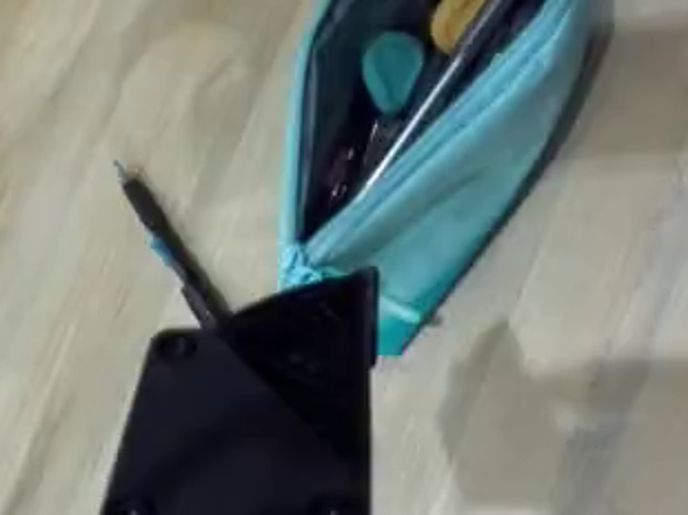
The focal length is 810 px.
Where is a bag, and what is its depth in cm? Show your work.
Location: (411, 229)
Edges: (299, 54), (541, 159)
Size in the image = sqrt((541 - 299)^2 + (159 - 54)^2) = 264 px
Actual size: about 12.0 cm
Depth = focal length * actual size / size in the image = 810 * 12.0 / 264 = 36.8 cm
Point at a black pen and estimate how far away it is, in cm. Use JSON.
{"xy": [203, 298], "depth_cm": 44.4}
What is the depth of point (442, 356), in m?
0.402
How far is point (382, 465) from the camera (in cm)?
39.9
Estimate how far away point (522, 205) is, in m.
0.405
